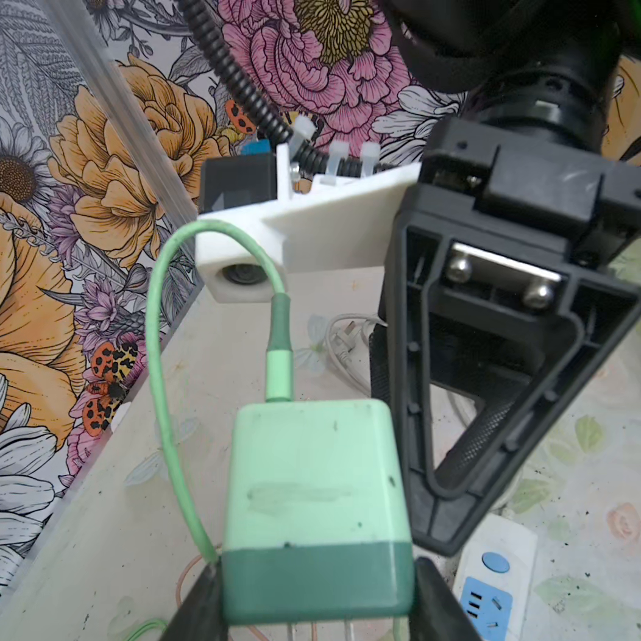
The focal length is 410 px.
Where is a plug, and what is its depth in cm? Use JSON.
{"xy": [319, 562], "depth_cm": 8.4}
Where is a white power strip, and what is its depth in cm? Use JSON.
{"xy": [494, 574], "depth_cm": 31.7}
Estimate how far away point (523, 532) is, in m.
0.329
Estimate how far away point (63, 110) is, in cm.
59.4
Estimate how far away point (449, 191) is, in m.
0.119
